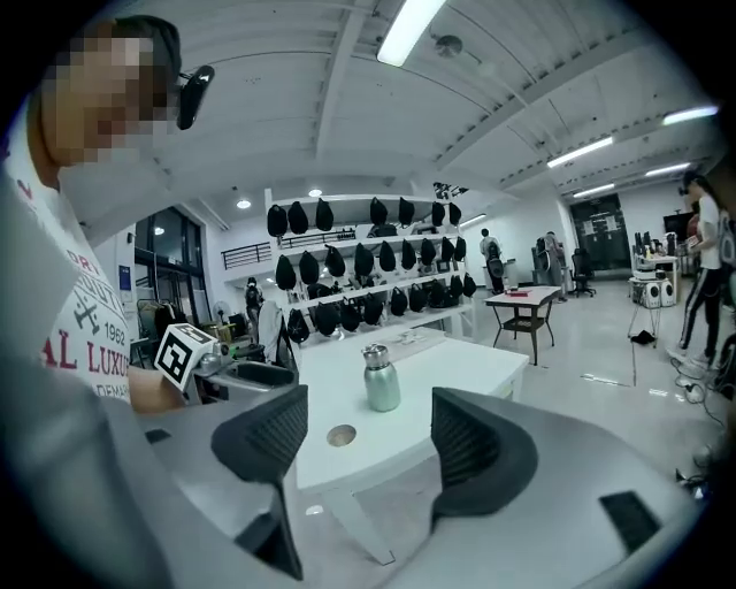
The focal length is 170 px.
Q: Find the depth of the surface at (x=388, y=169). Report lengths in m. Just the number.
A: 2.143
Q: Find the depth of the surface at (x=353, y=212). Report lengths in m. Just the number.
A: 1.663
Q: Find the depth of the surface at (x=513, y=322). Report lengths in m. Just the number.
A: 1.634
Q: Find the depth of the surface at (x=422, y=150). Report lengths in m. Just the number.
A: 2.049
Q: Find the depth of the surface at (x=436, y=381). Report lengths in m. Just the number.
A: 0.410
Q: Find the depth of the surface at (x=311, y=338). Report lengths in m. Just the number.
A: 1.527
